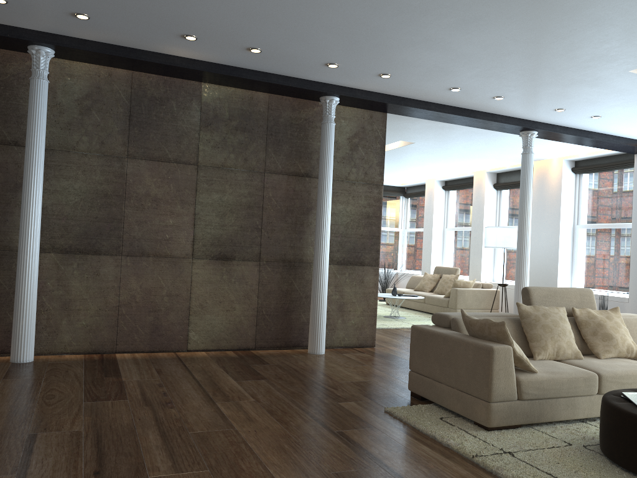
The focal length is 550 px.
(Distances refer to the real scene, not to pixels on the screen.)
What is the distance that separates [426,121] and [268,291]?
129 inches

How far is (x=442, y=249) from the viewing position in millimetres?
13488

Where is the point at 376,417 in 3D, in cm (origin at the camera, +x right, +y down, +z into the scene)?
(41, 127, 391)

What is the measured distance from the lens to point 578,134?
7525mm

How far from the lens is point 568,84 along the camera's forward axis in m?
5.68

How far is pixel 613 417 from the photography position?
3.19 meters

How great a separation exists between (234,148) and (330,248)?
1.62 meters

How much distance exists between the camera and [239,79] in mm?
5767

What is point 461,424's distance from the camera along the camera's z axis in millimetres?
3809

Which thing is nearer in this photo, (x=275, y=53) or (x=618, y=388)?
(x=618, y=388)

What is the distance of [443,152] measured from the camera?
979 cm

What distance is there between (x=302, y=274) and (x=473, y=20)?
10.9ft

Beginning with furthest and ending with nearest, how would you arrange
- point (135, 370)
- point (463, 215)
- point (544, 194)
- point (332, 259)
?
point (463, 215), point (544, 194), point (332, 259), point (135, 370)

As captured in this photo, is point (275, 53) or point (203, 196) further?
point (203, 196)

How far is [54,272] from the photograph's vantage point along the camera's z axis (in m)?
5.40

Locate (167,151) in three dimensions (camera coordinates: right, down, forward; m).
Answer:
(-1.59, -0.92, 5.81)

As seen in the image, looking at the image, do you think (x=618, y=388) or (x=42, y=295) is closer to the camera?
(x=618, y=388)

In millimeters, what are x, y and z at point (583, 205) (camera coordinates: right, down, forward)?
(4707, -603, 9810)

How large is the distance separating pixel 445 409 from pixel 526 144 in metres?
4.53

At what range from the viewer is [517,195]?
11331 millimetres

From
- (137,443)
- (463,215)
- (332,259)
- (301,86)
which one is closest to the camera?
(137,443)

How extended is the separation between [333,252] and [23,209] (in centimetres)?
328

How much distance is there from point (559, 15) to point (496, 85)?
1743 mm
